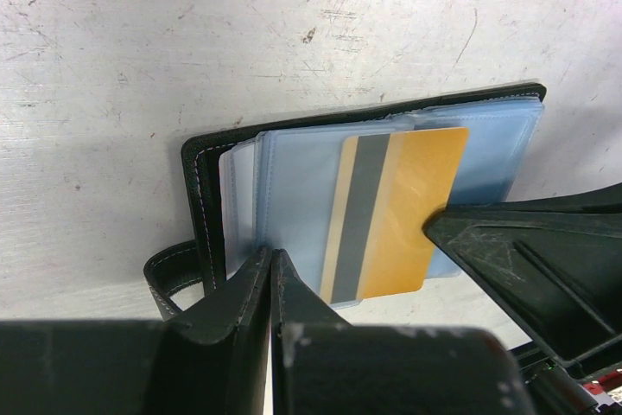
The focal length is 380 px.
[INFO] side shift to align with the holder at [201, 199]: 2.2 cm left
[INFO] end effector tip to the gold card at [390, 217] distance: 5.3 cm
